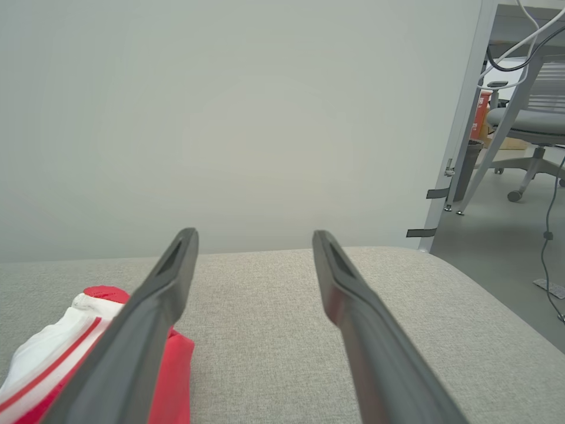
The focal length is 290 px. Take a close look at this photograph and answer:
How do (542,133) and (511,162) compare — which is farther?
(511,162)

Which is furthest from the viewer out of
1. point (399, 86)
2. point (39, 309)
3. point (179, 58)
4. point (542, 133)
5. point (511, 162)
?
point (511, 162)

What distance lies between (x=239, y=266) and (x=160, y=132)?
0.972 feet

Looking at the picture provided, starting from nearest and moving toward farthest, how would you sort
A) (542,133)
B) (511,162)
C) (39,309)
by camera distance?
1. (39,309)
2. (542,133)
3. (511,162)

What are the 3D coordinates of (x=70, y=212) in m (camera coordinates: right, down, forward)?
(-0.440, 0.001, 0.548)

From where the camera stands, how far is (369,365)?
0.212 feet

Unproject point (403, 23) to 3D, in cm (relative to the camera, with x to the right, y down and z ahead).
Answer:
(19.2, -30.1, 48.0)

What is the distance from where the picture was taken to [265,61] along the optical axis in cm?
47.8

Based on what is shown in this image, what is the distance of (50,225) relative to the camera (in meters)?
0.554

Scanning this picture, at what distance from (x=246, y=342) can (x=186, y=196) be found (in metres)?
0.372

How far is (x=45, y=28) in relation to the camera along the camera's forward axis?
415mm

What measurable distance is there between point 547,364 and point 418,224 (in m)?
0.397

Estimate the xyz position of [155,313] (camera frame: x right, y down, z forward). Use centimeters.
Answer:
(-3.3, 2.7, 7.3)

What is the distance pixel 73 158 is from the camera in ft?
1.656

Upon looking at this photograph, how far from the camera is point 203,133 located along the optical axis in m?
0.517

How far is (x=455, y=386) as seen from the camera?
0.815 feet

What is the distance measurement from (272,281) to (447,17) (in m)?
0.498

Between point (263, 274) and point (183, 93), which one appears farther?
point (183, 93)

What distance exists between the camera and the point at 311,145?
1.810 ft

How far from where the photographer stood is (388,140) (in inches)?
22.32

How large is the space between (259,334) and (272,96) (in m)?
0.393

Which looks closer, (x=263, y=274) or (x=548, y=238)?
(x=263, y=274)

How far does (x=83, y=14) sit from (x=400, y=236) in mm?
727
